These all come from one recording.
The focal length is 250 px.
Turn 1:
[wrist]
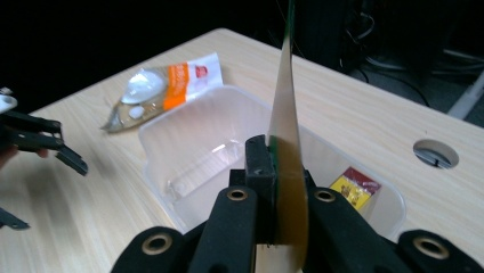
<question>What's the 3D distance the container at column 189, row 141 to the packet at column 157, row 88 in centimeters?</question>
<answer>16.9</answer>
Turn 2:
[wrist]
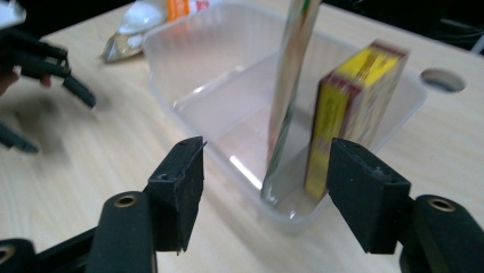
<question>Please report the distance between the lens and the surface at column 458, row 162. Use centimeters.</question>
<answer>23.8</answer>
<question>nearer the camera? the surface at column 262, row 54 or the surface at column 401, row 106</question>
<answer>surface at column 401, row 106</answer>
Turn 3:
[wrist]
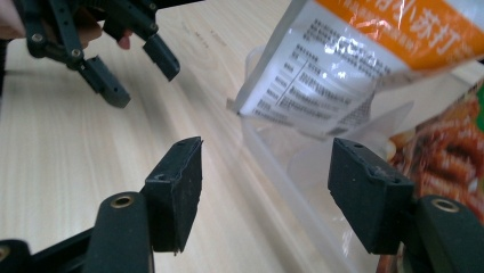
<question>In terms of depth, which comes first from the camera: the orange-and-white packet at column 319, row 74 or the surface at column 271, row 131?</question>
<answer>orange-and-white packet at column 319, row 74</answer>
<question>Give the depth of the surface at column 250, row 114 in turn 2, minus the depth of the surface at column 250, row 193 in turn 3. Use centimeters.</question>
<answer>7.2</answer>
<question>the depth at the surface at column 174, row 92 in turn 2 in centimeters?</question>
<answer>30.9</answer>
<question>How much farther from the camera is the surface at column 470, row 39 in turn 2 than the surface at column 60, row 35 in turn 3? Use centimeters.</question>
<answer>122.8</answer>
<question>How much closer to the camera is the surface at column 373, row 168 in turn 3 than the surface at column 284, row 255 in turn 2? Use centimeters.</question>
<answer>12.4</answer>
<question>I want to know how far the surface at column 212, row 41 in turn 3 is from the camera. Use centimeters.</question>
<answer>38.1</answer>
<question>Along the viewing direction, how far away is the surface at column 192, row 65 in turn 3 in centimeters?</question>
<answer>34.3</answer>
